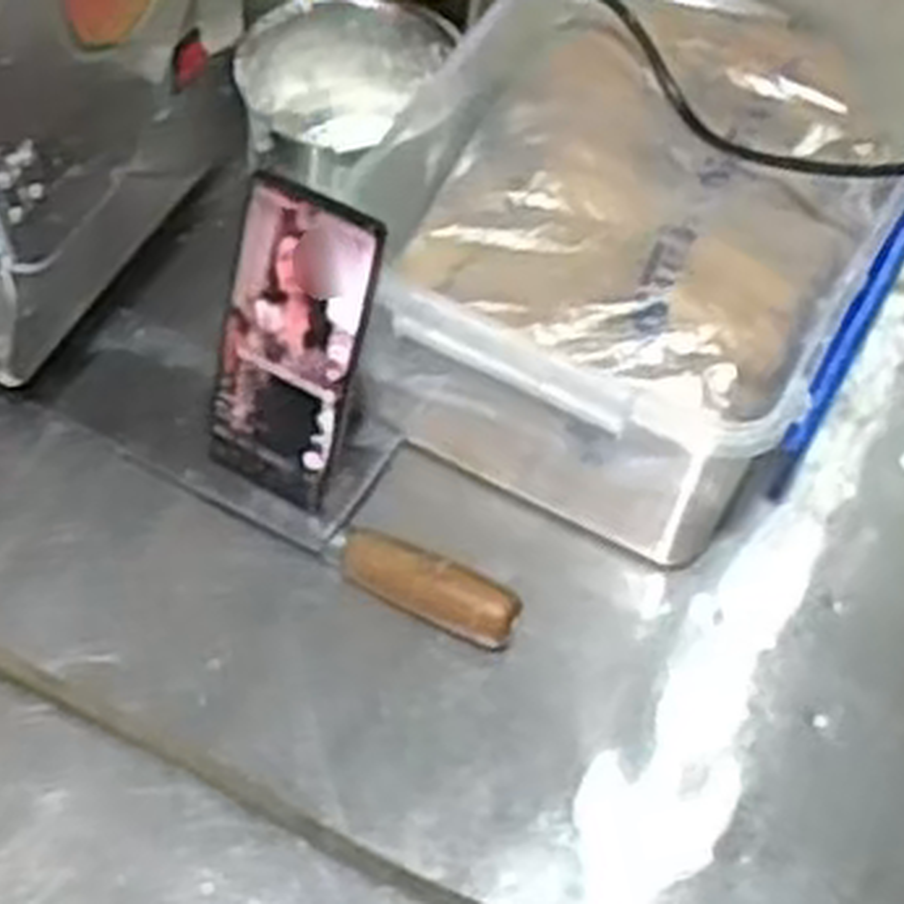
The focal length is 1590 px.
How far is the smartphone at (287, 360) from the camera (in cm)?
78.9
